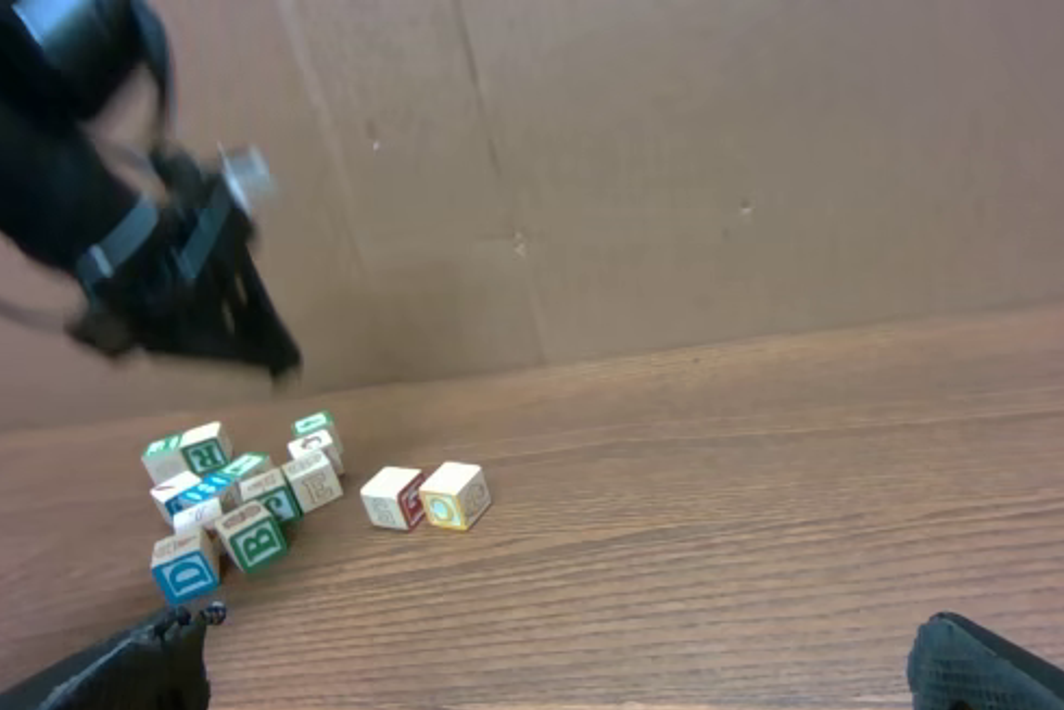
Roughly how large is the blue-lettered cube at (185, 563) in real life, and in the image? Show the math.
Physical span ≈ 4.1 cm
Opposite edges: (175, 534), (196, 596)
Span in pixels = √((196 - 175)² + (596 - 534)²) = 65 px
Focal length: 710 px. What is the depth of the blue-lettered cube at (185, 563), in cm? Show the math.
Distance = focal length × physical span / span in pixels = 710 × 4.1 / 65 = 44.8 cm
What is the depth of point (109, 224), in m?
0.331
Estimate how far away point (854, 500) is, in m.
0.393
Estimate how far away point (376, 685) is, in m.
0.342
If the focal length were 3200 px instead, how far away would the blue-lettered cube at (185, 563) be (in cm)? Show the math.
Distance = focal length × physical span / span in pixels = 3200 × 4.1 / 65 = 201.8 cm
